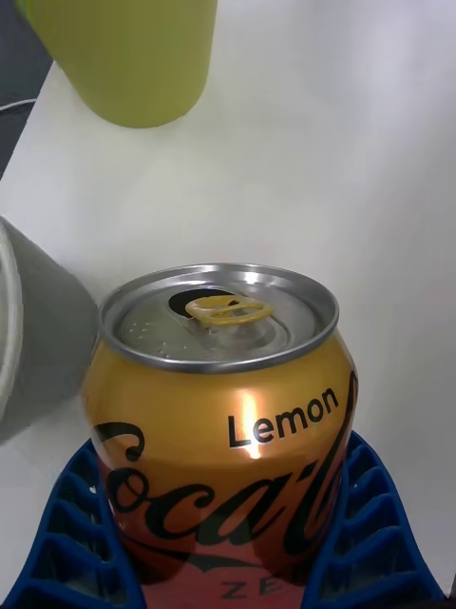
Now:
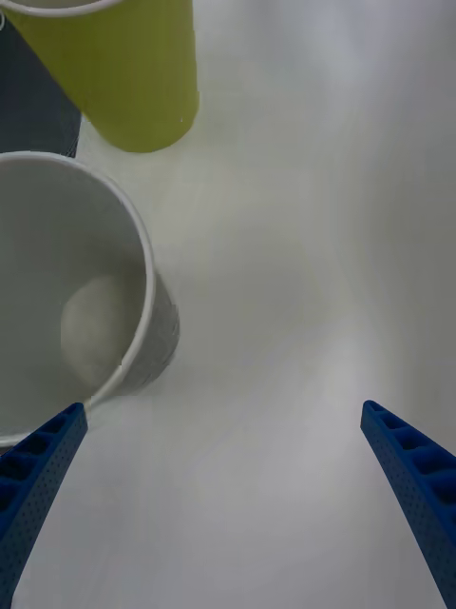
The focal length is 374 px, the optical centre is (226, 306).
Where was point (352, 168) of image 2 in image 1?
[358, 219]
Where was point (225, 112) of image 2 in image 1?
[234, 99]
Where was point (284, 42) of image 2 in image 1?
[332, 35]
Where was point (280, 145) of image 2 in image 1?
[285, 161]
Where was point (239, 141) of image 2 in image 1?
[240, 140]
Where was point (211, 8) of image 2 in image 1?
out of view
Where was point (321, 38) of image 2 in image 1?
[376, 46]
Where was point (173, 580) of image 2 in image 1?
out of view
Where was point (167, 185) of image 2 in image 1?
[137, 165]
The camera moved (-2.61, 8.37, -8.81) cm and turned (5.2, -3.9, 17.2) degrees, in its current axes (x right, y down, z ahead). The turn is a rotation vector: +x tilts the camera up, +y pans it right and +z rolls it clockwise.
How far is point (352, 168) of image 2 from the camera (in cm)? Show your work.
In image 1: (358, 219)
Lens distortion: small
With the camera's turn undone = (358, 219) rotated by (-5.2, 3.9, -17.2) degrees = (357, 213)
Parallax in y = 213 - 168 = 45 px
Pixels from centre = 213 - 306 = -93 px
Depth = (focal length * move down - pixels from centre * move ahead) / parallax = (374 * 8.37 - (-93) * (-8.81)) / 45 = (3130.38 - 819.33) / 45 = 2311.05 / 45 = 51.4 cm
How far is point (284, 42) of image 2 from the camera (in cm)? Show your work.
In image 1: (332, 35)
Lens distortion: small
With the camera's turn undone = (332, 35) rotated by (-5.2, 3.9, -17.2) degrees = (275, 59)
Parallax in y = 59 - 42 = 17 px
Pixels from centre = 59 - 306 = -247 px
Depth = (focal length * move down - pixels from centre * move ahead) / parallax = (374 * 8.37 - (-247) * (-8.81)) / 17 = (3130.38 - 2176.07) / 17 = 954.31 / 17 = 56.1 cm
